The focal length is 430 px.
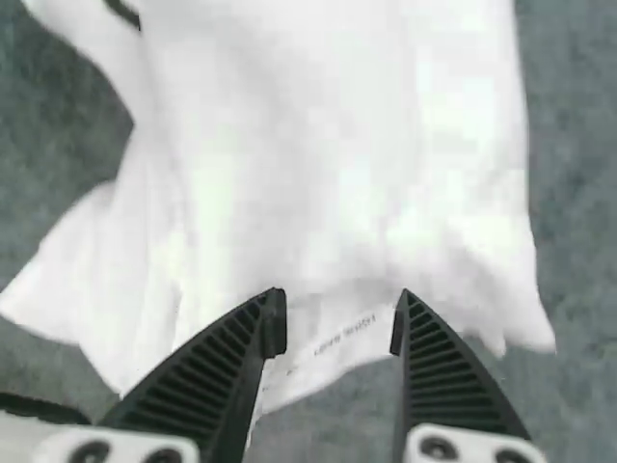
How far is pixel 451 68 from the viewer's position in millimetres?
127

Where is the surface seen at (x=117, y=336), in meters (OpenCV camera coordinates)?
(-0.083, 0.043, 0.180)

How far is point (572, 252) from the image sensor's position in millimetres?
153

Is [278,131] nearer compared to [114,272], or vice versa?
[278,131]

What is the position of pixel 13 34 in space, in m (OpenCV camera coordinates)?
(-0.090, -0.059, 0.128)

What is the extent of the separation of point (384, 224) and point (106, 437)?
0.323 ft

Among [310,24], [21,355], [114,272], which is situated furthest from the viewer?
[21,355]

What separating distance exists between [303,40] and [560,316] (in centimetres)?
13.6

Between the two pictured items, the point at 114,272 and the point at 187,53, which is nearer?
the point at 187,53

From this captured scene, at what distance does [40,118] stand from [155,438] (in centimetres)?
11.6

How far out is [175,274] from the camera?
15.9 centimetres

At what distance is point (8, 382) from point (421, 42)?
0.228m

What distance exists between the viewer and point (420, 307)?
11.9cm

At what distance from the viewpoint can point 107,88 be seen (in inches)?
5.28

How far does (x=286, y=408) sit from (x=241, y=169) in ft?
0.375

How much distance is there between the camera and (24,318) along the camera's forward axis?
0.180 meters

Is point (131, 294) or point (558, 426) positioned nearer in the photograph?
point (131, 294)

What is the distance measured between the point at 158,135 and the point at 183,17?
36 millimetres

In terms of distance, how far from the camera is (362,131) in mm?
137

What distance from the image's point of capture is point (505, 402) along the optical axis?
8.5 cm

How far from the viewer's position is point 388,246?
0.474 ft

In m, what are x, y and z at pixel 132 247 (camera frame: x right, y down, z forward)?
(-0.068, 0.006, 0.161)

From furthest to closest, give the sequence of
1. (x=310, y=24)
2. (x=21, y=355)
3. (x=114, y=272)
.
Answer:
1. (x=21, y=355)
2. (x=114, y=272)
3. (x=310, y=24)
